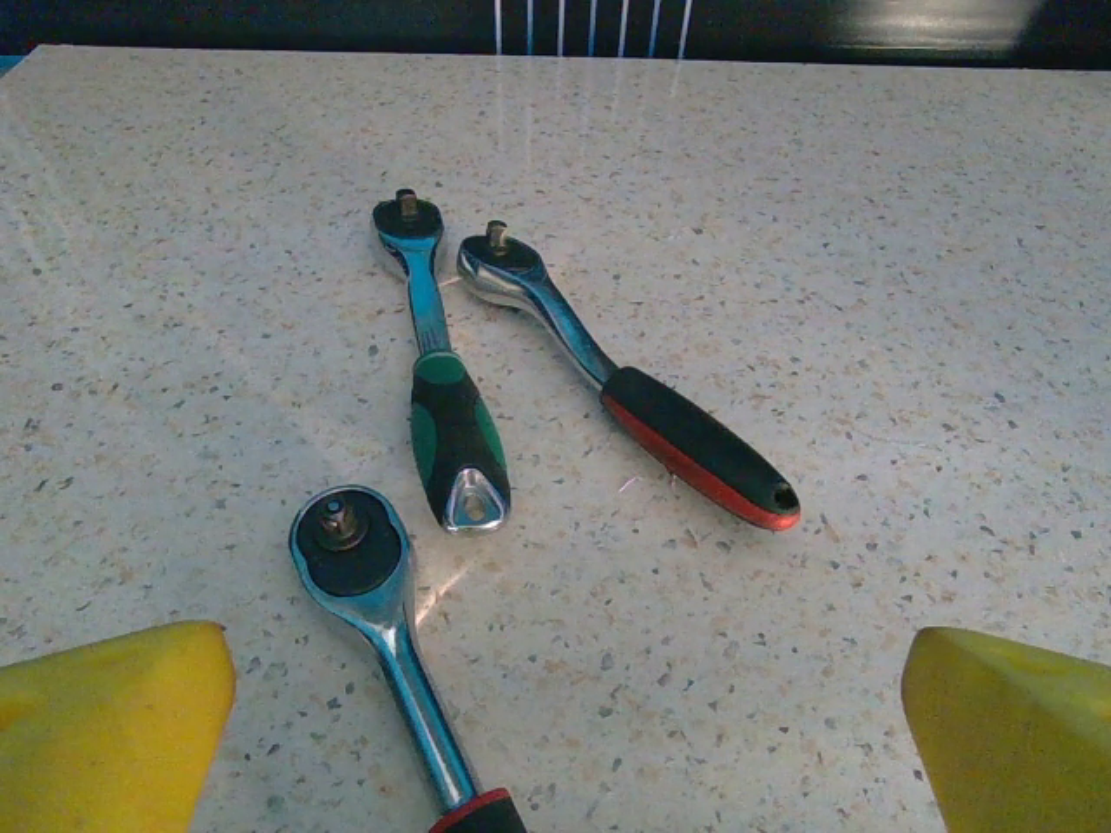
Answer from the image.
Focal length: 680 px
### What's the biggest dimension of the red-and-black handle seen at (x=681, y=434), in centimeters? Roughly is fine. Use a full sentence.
Physically, the red-and-black handle seen at (x=681, y=434) is about 7 cm in length.

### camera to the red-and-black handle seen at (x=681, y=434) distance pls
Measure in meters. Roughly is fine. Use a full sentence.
The depth of the red-and-black handle seen at (x=681, y=434) is 0.19 m.

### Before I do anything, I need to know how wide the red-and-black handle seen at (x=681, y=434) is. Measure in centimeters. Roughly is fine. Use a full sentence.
A gripper closing on the red-and-black handle seen at (x=681, y=434) needs an opening of about 2 cm.

